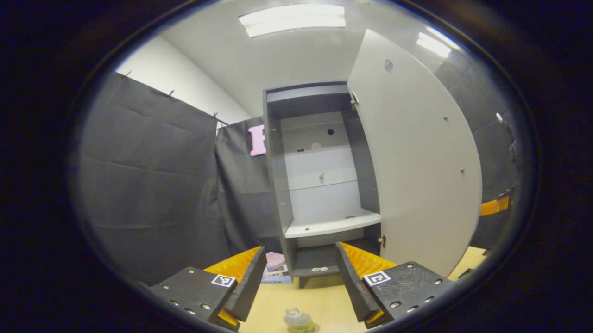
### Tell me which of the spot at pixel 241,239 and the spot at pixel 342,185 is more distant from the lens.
The spot at pixel 241,239.

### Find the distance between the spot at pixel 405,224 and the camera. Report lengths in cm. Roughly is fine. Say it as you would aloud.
Thirty-one centimetres.

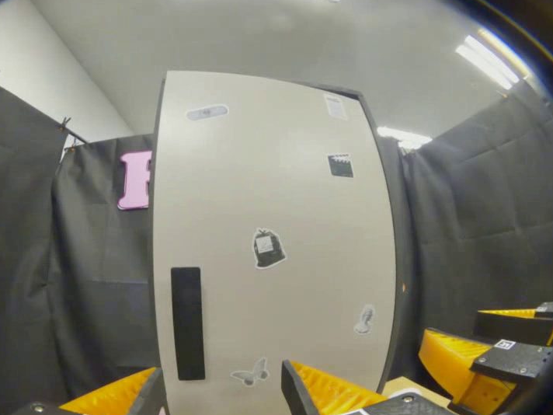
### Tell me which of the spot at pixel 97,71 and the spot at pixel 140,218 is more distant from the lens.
The spot at pixel 97,71.

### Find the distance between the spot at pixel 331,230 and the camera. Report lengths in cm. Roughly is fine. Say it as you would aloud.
Thirty-six centimetres.

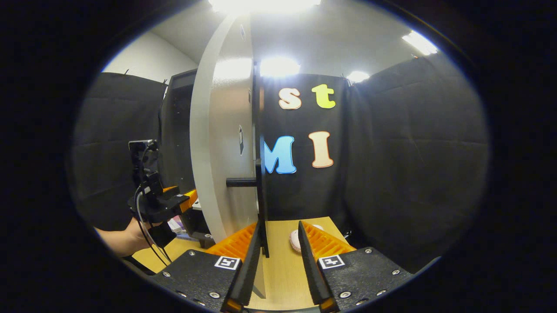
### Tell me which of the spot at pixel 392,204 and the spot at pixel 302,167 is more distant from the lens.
The spot at pixel 302,167.

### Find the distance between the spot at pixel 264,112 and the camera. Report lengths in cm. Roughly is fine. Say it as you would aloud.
One hundred three centimetres.

